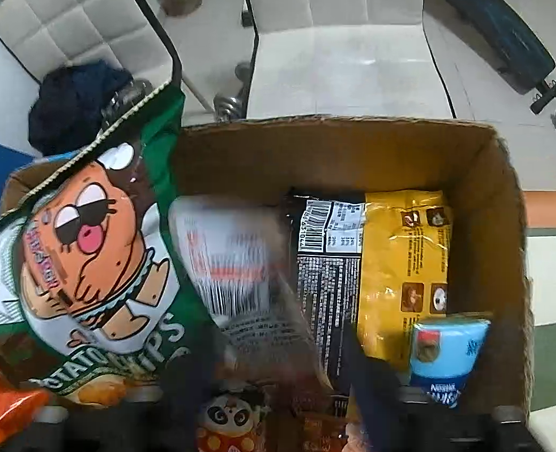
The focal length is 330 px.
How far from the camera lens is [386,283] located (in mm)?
182

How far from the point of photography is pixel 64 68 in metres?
0.671

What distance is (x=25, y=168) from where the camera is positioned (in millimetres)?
192

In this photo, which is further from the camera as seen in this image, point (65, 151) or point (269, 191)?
point (65, 151)

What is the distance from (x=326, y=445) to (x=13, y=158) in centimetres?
80.3

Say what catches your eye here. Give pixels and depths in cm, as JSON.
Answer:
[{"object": "cardboard box", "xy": [507, 226], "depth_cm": 13.0}, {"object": "green chip bag", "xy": [93, 269], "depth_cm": 12.7}]

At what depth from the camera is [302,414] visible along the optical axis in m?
0.188

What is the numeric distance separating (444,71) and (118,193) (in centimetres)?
130.8

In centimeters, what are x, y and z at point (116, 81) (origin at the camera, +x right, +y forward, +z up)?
(-41.2, 71.9, 37.8)

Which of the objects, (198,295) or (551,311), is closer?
(198,295)

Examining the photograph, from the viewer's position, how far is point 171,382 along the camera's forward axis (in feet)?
0.265

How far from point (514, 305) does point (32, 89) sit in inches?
42.50

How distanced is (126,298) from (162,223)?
1.46 inches

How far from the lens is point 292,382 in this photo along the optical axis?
189 millimetres

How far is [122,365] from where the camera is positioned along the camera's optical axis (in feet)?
0.493

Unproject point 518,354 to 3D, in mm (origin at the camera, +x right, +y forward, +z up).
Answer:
(110, 112, -56)

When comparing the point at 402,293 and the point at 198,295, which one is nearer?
the point at 198,295

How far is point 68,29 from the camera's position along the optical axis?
23.06 inches
